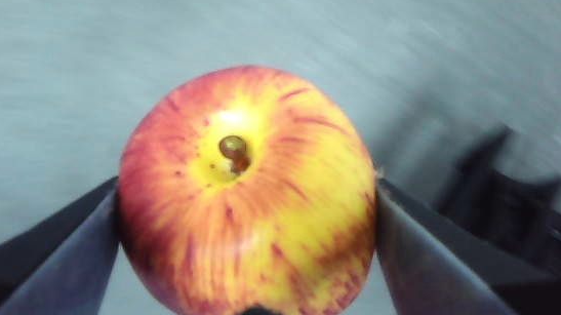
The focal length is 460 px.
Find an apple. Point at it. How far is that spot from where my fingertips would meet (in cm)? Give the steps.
Where the fingertips would meet: at (249, 189), depth ≈ 13.4 cm
Apple: at (247, 199), depth ≈ 10.3 cm
Forward = object depth - fingertip depth = 10.3 - 13.4 = -3.1 cm
Right of the fingertips ≈ 0.0 cm
Down from the fingertips ≈ -0.4 cm
Straight-line distance = √(forward² + right² + down²) = √((-3.1)² + 0.0² + (-0.4)²) = 3.1 cm
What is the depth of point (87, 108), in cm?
41.7
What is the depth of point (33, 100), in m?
0.417
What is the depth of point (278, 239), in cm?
9.8
